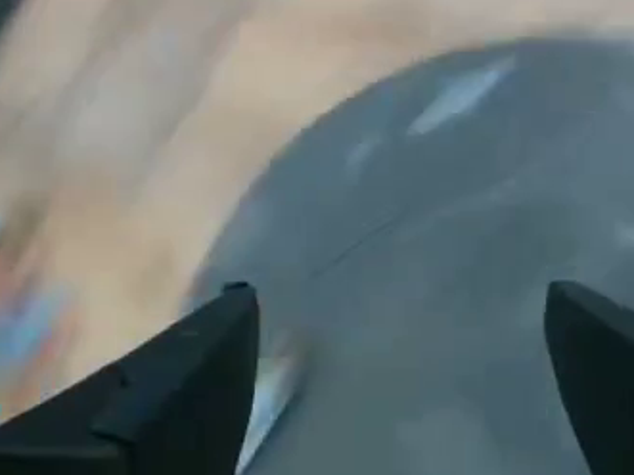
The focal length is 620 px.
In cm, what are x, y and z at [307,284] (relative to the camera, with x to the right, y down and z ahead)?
(-0.4, 2.5, 34.5)

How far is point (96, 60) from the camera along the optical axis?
51.4cm

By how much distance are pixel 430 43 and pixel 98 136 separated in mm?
268

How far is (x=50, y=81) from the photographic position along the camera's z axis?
0.540 metres

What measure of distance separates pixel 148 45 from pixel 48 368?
0.246 meters

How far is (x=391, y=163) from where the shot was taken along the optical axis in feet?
1.108

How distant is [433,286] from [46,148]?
0.356 m

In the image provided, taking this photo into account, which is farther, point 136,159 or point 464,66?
point 136,159

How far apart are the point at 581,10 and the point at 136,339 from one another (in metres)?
0.319

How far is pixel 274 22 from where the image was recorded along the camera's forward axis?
1.373ft

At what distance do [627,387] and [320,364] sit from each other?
25.5cm

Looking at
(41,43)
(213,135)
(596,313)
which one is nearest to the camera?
(596,313)

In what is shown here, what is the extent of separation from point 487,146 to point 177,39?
26.6cm

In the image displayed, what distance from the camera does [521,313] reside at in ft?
0.916

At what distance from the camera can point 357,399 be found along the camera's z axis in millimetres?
311

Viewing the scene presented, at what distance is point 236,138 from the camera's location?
40.5cm

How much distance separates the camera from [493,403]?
276 mm

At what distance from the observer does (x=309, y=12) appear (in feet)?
1.327

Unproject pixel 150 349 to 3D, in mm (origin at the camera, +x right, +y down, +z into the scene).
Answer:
(-21, 14, 82)

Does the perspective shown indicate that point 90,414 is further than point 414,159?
No

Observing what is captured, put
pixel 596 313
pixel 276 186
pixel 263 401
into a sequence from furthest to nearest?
pixel 276 186 > pixel 263 401 > pixel 596 313

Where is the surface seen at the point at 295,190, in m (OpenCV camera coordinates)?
(-0.011, -0.028, 0.367)

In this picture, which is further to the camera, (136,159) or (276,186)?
(136,159)
